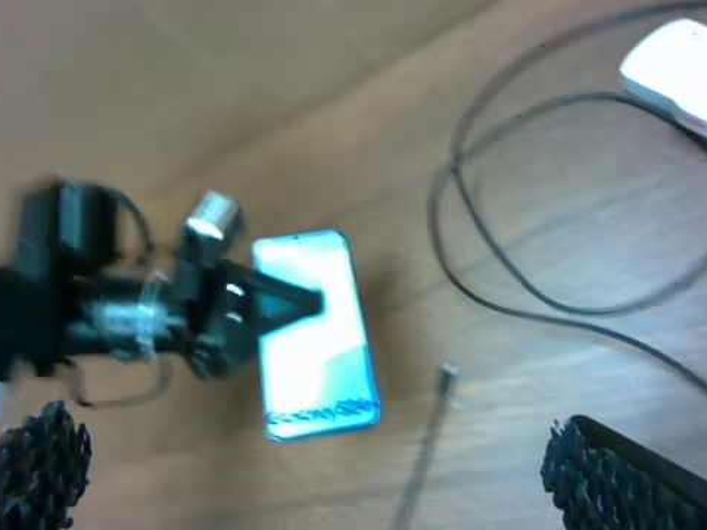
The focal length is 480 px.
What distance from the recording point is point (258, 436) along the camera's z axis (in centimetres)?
51.9

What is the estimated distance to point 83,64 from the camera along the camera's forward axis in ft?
1.58

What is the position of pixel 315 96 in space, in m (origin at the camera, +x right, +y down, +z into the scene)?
(-0.048, -0.212, 0.598)

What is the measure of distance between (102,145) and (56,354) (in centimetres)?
37.2

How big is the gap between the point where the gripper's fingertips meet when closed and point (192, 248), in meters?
0.26

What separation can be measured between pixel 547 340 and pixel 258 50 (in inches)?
16.36

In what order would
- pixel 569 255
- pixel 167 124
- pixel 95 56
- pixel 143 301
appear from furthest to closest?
pixel 167 124 > pixel 95 56 > pixel 569 255 > pixel 143 301

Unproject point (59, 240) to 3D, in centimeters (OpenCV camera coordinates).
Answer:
(-20.3, -1.7, 31.7)

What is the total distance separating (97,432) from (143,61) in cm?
48.7

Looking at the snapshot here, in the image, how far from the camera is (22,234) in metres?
0.31

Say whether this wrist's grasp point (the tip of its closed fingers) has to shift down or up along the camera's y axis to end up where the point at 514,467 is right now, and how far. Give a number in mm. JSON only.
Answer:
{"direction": "down", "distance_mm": 132}

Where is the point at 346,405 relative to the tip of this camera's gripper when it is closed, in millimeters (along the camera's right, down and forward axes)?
(0, 60, 226)

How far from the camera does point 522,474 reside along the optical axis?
1.296 ft

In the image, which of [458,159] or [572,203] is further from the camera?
[458,159]

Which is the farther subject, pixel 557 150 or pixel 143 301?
pixel 557 150

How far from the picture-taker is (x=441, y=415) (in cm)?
43.7

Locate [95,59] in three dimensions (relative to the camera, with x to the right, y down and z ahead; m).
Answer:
(-0.270, -0.215, 0.481)

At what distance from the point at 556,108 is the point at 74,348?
459mm

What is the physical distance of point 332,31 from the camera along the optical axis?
1.696 ft

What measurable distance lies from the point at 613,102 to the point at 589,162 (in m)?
0.06

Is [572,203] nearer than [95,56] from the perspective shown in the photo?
Yes

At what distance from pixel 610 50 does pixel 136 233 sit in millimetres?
645

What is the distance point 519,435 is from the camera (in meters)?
0.40

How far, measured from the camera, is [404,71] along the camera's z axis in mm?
554

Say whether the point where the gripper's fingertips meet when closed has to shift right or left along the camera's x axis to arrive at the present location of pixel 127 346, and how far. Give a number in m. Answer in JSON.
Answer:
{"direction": "left", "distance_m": 0.153}

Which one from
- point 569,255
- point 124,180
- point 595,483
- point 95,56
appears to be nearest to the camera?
point 595,483

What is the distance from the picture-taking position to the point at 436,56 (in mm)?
539
